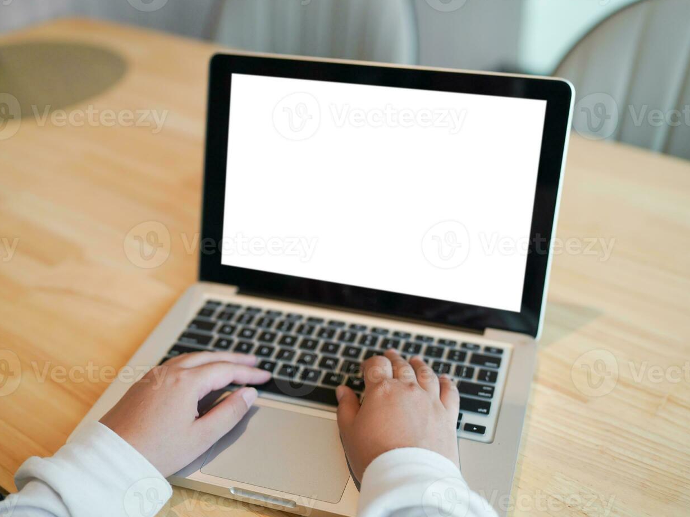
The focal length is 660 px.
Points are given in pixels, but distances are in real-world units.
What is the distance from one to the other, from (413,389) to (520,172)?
0.23 m

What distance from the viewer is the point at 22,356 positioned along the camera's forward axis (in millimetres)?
693

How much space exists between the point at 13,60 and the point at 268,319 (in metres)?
1.09

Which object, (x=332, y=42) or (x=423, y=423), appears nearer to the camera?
(x=423, y=423)

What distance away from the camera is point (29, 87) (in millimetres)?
1302

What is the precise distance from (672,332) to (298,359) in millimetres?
412

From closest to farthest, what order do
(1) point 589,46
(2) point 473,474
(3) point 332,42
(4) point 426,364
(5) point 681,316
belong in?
(2) point 473,474
(4) point 426,364
(5) point 681,316
(1) point 589,46
(3) point 332,42

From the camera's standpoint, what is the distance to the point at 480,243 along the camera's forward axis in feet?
2.14

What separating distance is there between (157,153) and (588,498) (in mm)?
835

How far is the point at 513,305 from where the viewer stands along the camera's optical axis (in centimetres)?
65

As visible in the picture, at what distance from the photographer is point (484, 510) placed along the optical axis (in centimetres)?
48

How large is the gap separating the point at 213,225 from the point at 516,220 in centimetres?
32

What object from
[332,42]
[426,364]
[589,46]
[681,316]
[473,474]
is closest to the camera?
[473,474]

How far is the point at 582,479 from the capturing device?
555mm

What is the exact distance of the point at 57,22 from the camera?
1633 millimetres

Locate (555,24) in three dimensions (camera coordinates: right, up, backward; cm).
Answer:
(75, 84, -236)

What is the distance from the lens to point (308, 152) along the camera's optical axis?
69 cm

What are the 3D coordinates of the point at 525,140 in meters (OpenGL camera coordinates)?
(0.17, 0.11, -0.63)

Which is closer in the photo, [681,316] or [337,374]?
[337,374]

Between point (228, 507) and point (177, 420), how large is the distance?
84 millimetres

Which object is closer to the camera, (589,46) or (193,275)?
(193,275)

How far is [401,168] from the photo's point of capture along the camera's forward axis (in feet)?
2.19

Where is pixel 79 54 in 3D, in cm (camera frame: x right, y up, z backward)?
(-59, 46, -146)
